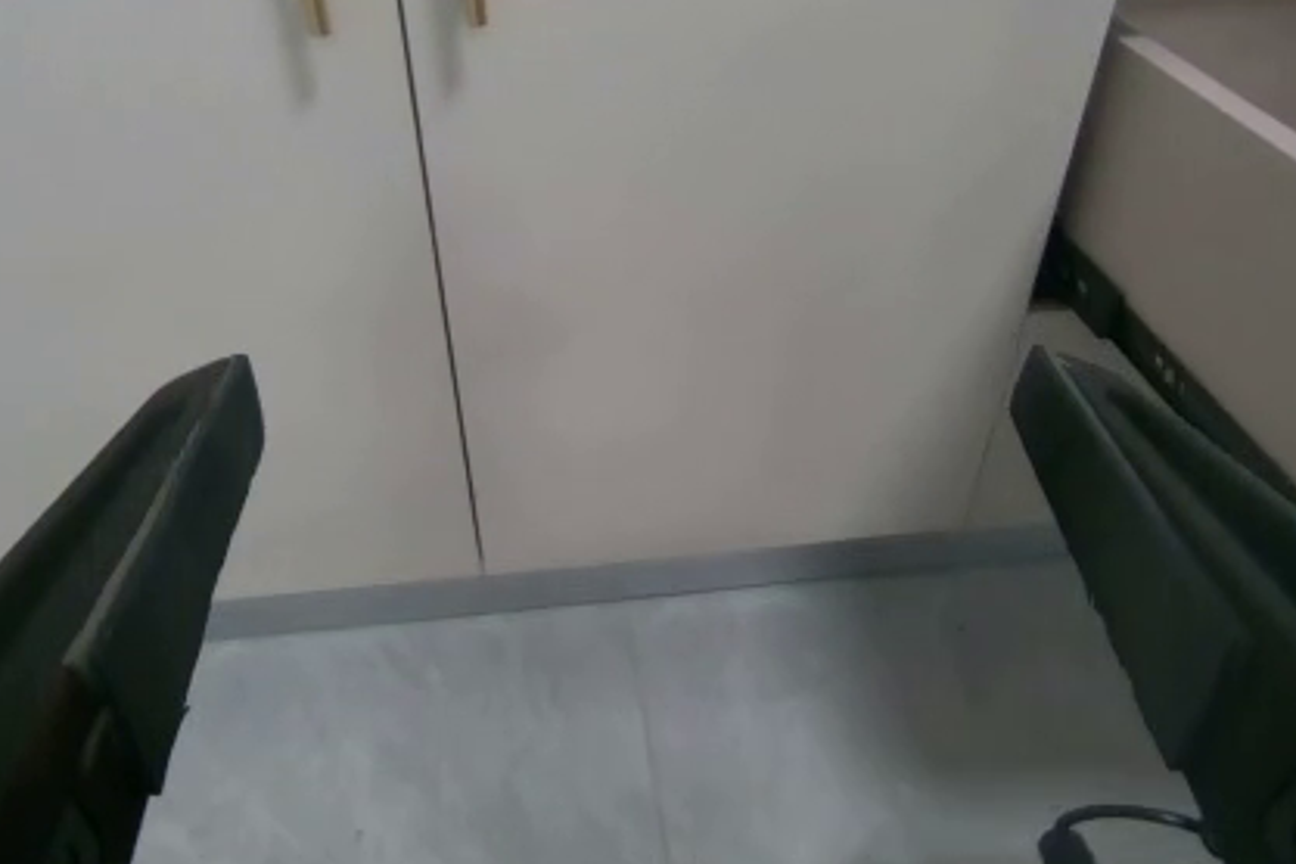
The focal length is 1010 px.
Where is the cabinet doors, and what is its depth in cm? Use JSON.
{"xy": [759, 141], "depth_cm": 62.6}
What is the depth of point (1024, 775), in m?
0.82
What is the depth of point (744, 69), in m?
0.59
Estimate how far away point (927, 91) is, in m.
0.61
